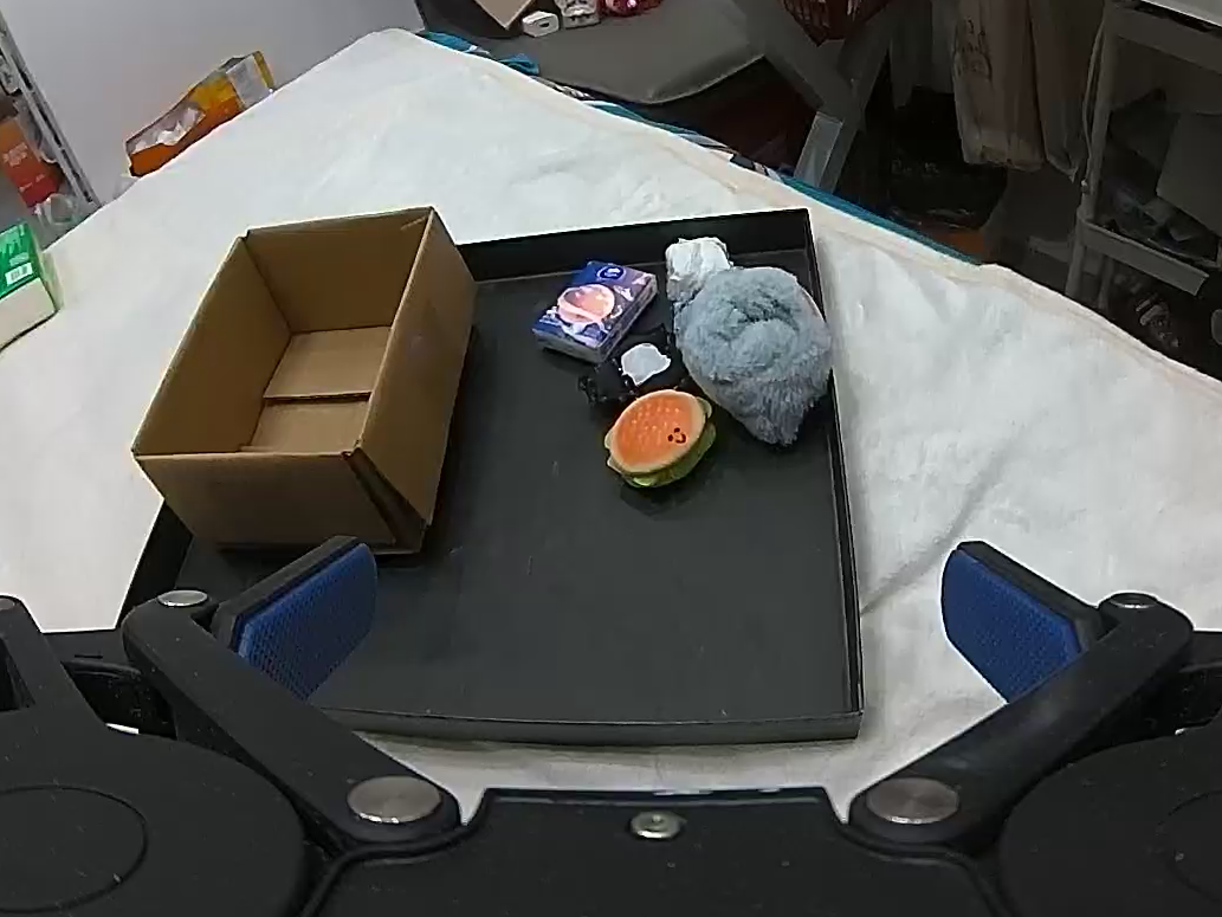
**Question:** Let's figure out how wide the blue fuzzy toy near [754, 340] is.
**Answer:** About 8.7 centimeters, judging by the image.

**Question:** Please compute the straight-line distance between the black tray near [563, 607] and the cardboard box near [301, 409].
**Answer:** Estimated: 24.0 centimeters.

